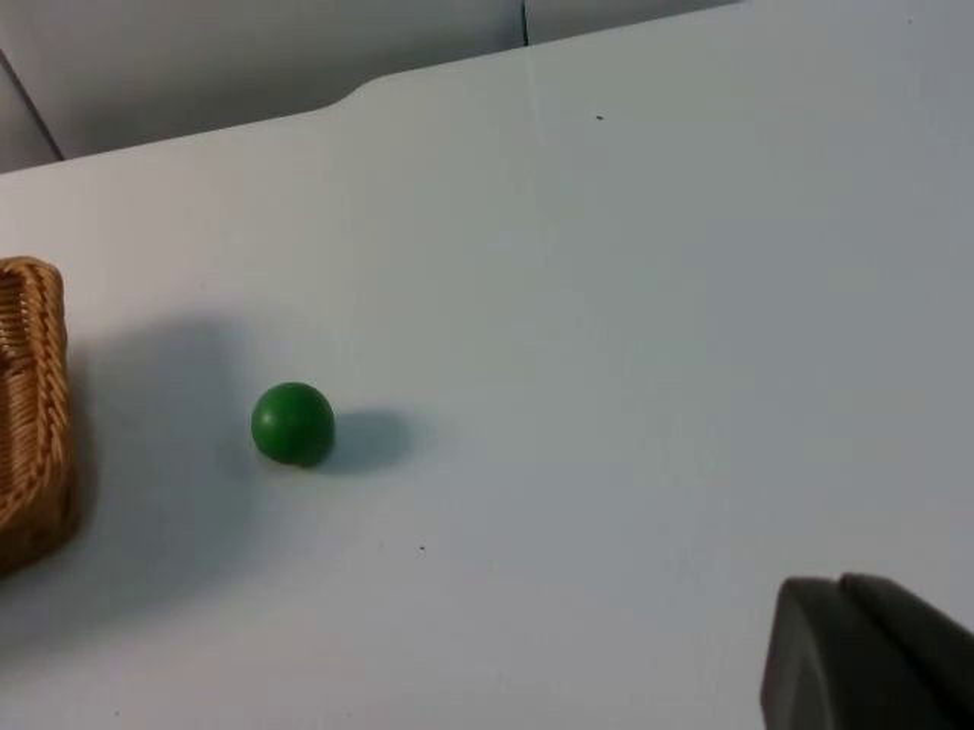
I'd like to know the width of the ball. Give it in mm. Format: JSON
=> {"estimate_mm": 43}
So how far away from us is the ball in this picture in mm? Format: JSON
=> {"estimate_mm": 474}
